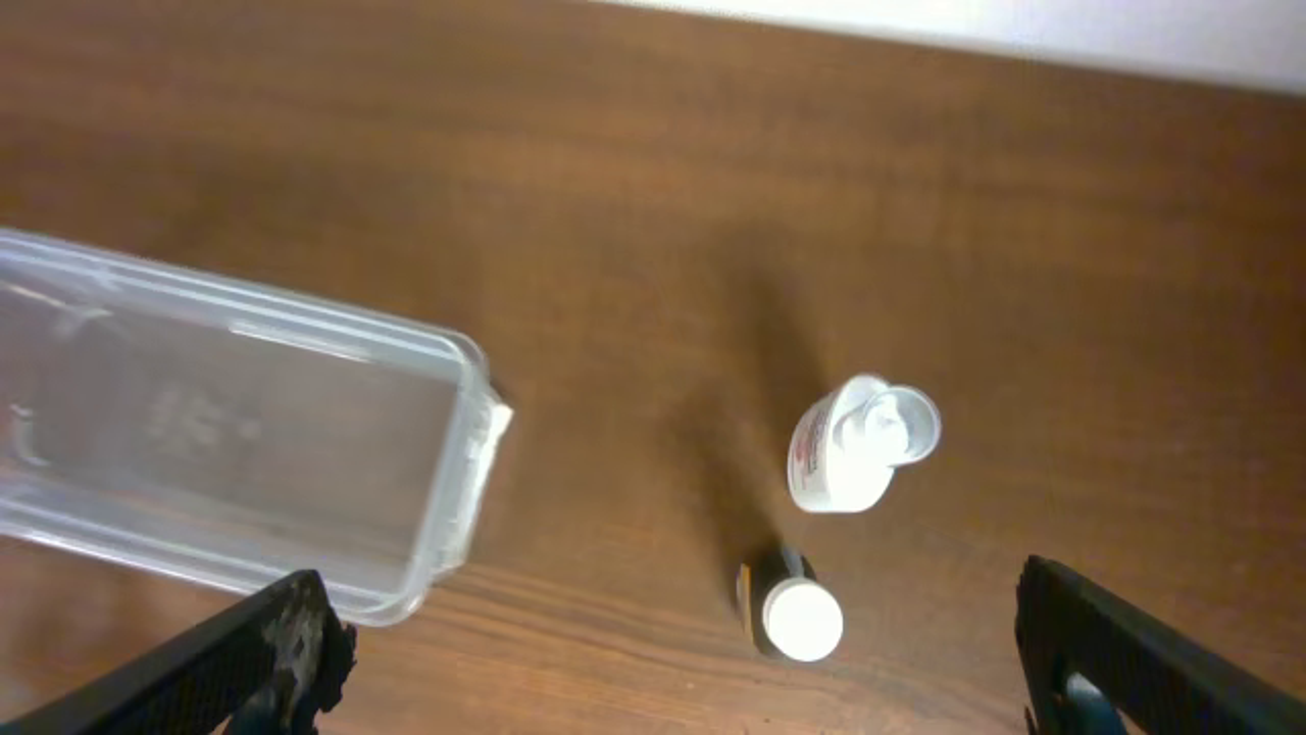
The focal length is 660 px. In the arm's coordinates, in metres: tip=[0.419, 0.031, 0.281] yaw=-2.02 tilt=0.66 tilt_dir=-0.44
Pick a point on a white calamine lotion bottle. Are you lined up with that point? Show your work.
White calamine lotion bottle: at (868, 429)
Going straight down, the gripper lands at: (650, 543)
Gap right in the image ≈ 0.088 m
Gap up in the image ≈ 0.049 m
Image right, in the arm's axes = (cos(yaw), sin(yaw)) = (cos(-2.02), sin(-2.02)) = (-0.434, -0.901)
Image up, in the arm's axes = (-sin(yaw), cos(yaw)) = (0.901, -0.434)
Move = gap right × image right + gap up × image up = 0.088 × (-0.434, -0.901) + 0.049 × (0.901, -0.434) = (0.006, -0.101) m
Goal = tip + move = (0.419, 0.031) + (0.006, -0.101) = (0.425, -0.070) m
Distance to move = √(0.006² + (-0.101)²) = 0.101 m
Lined up (within 0.02 m)? 0.101 ≥ 0.02, so no
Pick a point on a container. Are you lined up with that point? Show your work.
Container: at (252, 427)
Going straight down, the gripper lands at: (650, 543)
Gap right in the image ≈ -0.243 m
Gap up in the image ≈ 0.065 m
Image right, in the arm's axes = (cos(yaw), sin(yaw)) = (cos(-2.02), sin(-2.02)) = (-0.434, -0.901)
Image up, in the arm's axes = (-sin(yaw), cos(yaw)) = (0.901, -0.434)
Move = gap right × image right + gap up × image up = -0.243 × (-0.434, -0.901) + 0.065 × (0.901, -0.434) = (0.164, 0.191) m
Goal = tip + move = (0.419, 0.031) + (0.164, 0.191) = (0.583, 0.222) m
Distance to move = √(0.164² + 0.191²) = 0.252 m
Lined up (within 0.02 m)? 0.252 ≥ 0.02, so no
